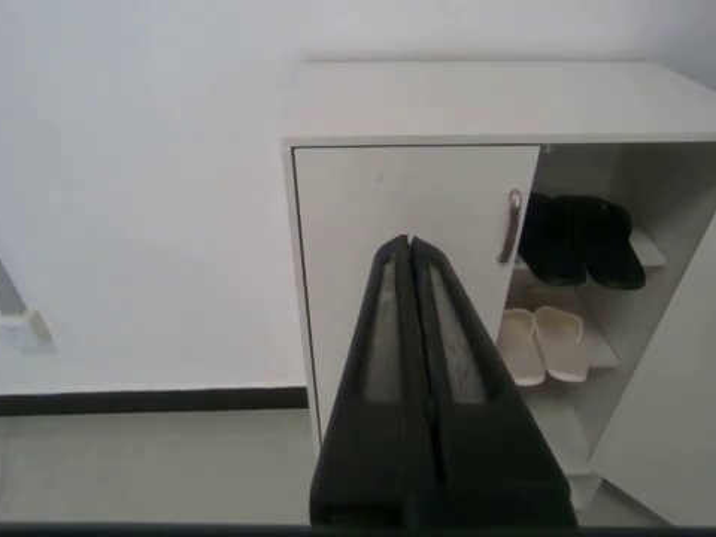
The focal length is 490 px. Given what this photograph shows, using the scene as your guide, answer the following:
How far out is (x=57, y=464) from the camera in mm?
957

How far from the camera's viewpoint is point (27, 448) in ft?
3.216

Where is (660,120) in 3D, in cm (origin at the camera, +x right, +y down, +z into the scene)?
(29.0, -14.3, 46.3)

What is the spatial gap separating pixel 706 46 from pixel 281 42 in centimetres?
56.6

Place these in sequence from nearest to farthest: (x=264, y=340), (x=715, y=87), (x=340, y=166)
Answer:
(x=340, y=166)
(x=715, y=87)
(x=264, y=340)

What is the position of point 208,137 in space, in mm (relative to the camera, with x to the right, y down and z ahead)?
(-211, -183, 696)

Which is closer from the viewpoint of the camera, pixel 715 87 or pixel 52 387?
pixel 715 87

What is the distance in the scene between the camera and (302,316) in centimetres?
53.0

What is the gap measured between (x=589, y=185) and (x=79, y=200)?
2.573ft

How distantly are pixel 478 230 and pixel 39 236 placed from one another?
0.687m

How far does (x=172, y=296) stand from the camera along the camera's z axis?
860mm

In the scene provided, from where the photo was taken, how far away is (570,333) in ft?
2.512

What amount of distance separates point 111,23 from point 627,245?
706 millimetres

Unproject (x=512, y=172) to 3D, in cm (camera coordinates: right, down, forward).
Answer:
(14.4, -9.0, 45.4)

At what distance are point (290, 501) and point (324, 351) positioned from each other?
48.2cm

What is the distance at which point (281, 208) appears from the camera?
0.759 meters

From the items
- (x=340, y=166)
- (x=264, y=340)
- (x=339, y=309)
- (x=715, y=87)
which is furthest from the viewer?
(x=264, y=340)

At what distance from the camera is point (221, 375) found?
98.2 centimetres

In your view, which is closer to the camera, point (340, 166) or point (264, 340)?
point (340, 166)

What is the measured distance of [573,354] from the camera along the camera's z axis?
735 millimetres

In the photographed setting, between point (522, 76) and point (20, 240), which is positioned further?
point (20, 240)

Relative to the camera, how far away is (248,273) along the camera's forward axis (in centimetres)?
83.7

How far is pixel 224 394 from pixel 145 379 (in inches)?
6.19
